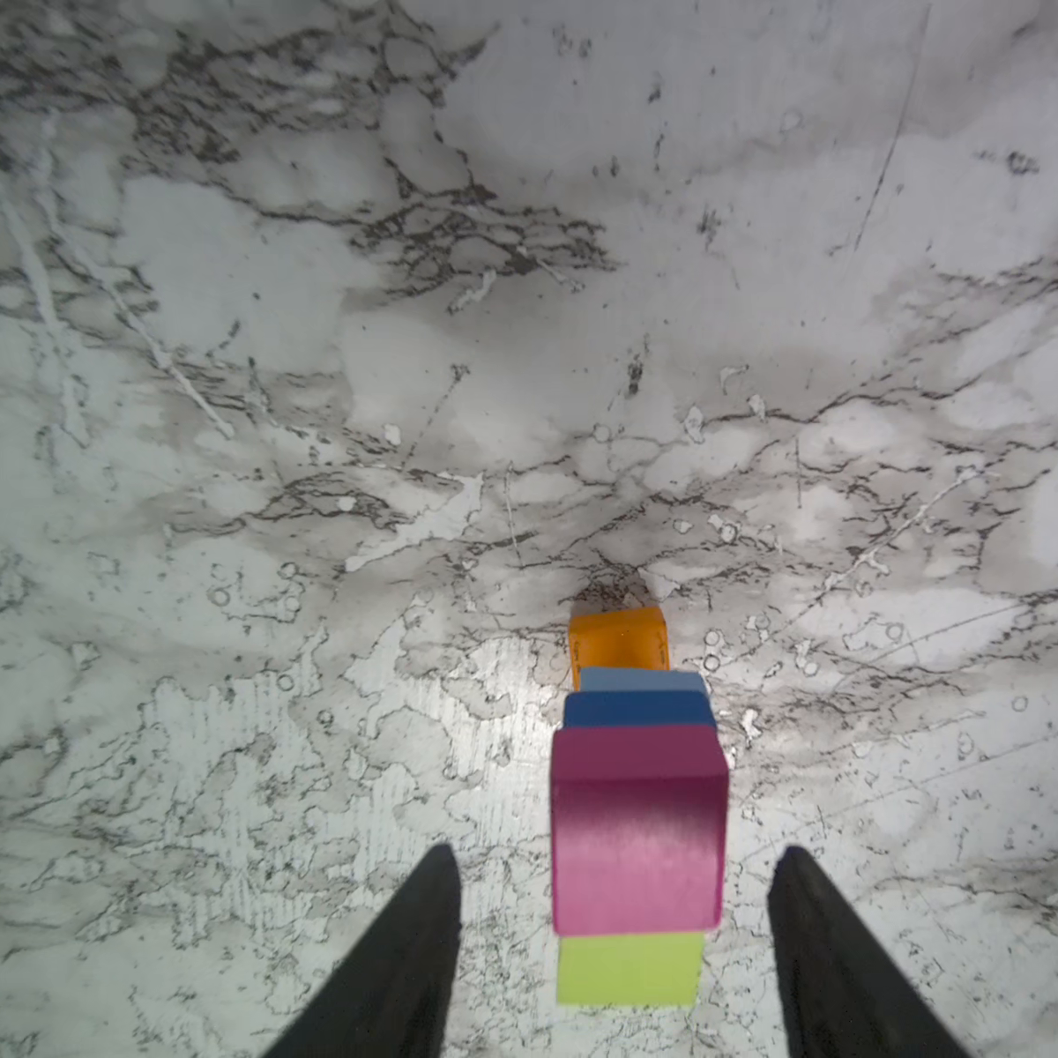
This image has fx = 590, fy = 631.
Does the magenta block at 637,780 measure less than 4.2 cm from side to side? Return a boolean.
true
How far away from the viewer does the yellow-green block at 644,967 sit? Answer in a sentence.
Its depth is about 12.5 cm.
